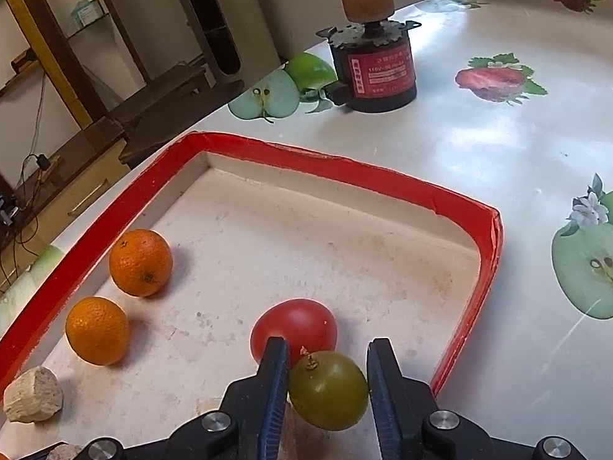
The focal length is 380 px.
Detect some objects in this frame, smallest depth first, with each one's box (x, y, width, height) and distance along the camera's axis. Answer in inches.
- red tomato: [250, 298, 87, 69], 5.3 in
- beige stone-like chunk: [3, 367, 60, 56], 5.6 in
- orange fruit: [65, 297, 64, 68], 6.1 in
- orange fruit: [109, 229, 64, 68], 6.9 in

